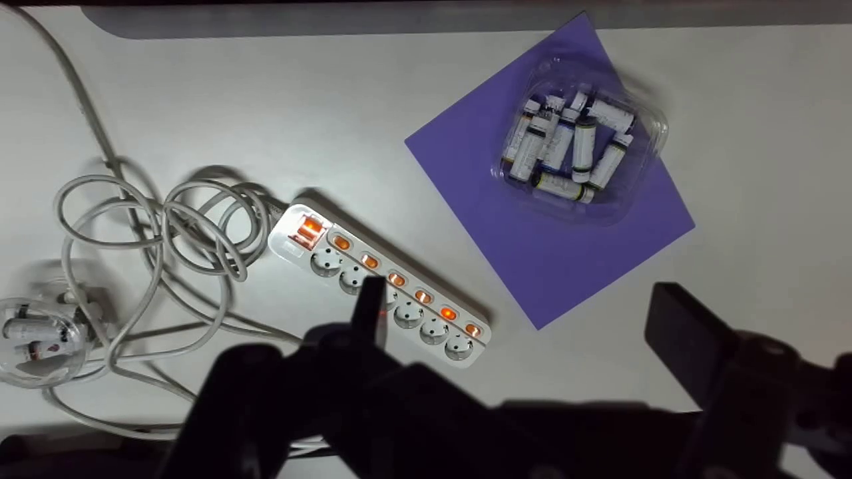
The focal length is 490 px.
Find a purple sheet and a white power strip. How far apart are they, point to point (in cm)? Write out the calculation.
Purple sheet: at (557, 265), depth ≈ 66.8 cm
White power strip: at (333, 250), depth ≈ 60.8 cm
Difference across the image ≈ 29.6 cm
Depth difference = 66.8 - 60.8 = 6.0 cm
Straight-line distance = √(difference across the image² + depth difference²) = √(29.6² + 6.0²) = 30.2 cm
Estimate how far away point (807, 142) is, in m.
0.643
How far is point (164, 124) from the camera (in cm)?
56.3
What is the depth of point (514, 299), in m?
0.680
